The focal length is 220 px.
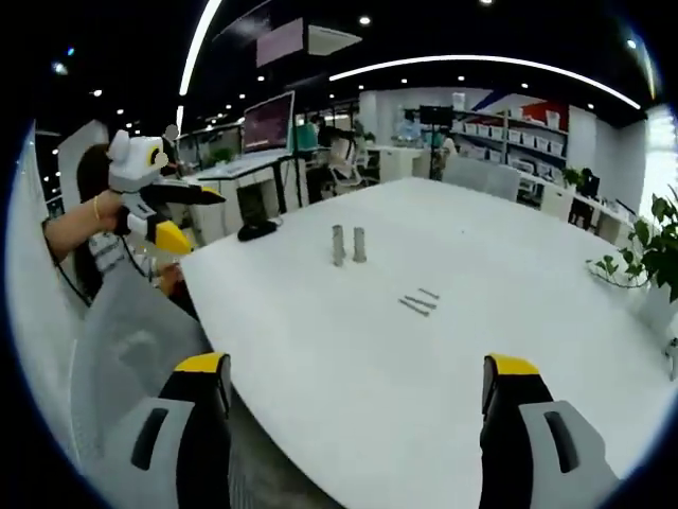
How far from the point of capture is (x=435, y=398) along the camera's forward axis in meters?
0.200

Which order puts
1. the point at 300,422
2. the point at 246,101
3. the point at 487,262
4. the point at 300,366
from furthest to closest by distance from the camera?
1. the point at 246,101
2. the point at 487,262
3. the point at 300,366
4. the point at 300,422

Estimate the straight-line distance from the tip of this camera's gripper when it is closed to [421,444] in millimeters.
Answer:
136

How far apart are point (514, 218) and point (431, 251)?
1.926 ft

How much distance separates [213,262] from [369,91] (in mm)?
5735

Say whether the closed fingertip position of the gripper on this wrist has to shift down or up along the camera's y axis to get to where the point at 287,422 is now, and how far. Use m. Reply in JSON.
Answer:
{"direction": "down", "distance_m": 0.112}

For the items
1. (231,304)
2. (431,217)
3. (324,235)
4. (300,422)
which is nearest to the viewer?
(300,422)

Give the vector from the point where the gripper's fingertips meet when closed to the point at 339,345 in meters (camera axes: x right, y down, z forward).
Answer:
(-0.019, 0.056, 0.165)

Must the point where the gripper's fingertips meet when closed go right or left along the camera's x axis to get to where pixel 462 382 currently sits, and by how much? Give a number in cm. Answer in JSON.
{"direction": "right", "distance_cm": 12.8}

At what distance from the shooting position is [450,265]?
466mm

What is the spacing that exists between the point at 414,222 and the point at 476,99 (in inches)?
187.97

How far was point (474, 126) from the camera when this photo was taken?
341.9cm

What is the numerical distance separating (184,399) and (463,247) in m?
0.615

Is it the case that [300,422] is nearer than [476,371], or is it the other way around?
[300,422]

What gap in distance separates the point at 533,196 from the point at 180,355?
3180mm

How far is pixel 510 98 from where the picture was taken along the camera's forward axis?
281.8cm

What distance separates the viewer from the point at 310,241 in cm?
65.8

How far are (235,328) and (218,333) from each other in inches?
1.28

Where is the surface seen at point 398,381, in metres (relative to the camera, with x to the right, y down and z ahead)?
(0.056, 0.142, 0.230)

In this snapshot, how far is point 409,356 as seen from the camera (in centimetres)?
26.2

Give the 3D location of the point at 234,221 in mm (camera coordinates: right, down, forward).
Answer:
(-1113, -363, 1938)

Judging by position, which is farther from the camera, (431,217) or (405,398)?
(431,217)

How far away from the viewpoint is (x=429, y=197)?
114.4 centimetres

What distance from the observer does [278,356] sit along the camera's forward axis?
10.77 inches

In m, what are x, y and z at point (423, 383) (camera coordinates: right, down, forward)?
(0.084, 0.144, 0.222)

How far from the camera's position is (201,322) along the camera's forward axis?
0.335 metres

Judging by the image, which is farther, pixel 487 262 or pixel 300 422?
pixel 487 262
